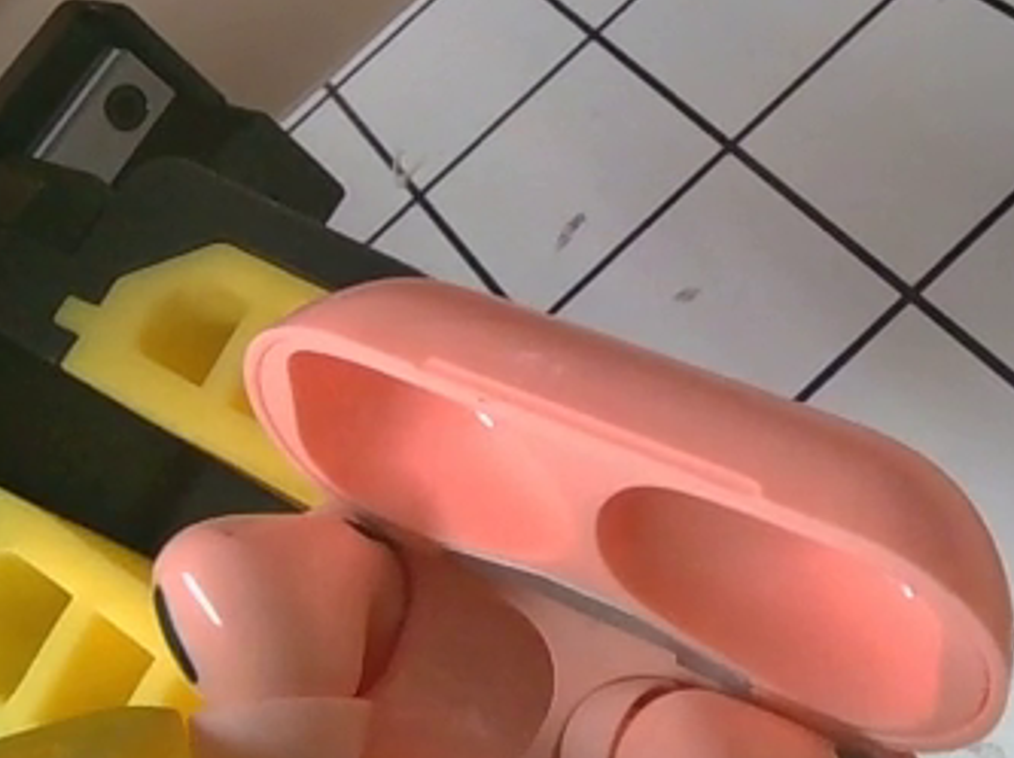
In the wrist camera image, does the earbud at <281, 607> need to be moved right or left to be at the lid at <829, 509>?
Right
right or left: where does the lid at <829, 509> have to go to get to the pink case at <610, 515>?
Left
